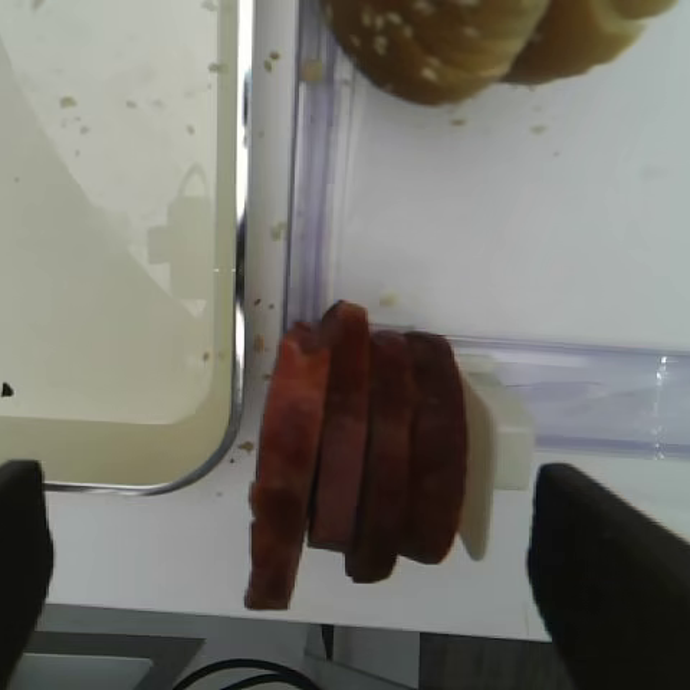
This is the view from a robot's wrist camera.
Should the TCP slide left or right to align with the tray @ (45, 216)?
From what I can see, left.
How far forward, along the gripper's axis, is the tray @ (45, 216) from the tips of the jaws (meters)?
Approximately 0.101 m.
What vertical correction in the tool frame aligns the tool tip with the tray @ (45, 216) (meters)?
Move the gripper 0.028 m up.
